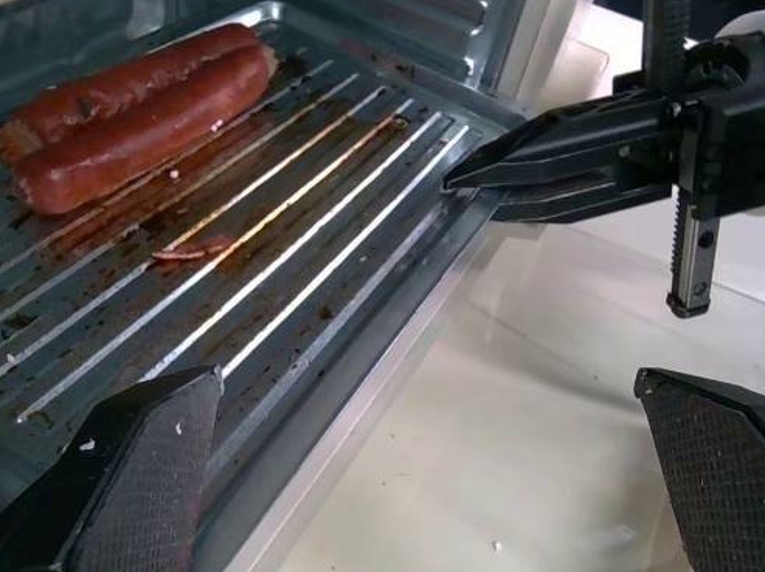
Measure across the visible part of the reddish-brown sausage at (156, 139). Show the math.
True span ≈ 2.2 cm
Edge pixels: (138, 104), (167, 160)
Apparent span = sqrt((167 - 138)^2 + (160 - 104)^2) = 63 px
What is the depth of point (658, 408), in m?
0.097
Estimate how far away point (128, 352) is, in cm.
16.6
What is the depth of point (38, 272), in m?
0.180
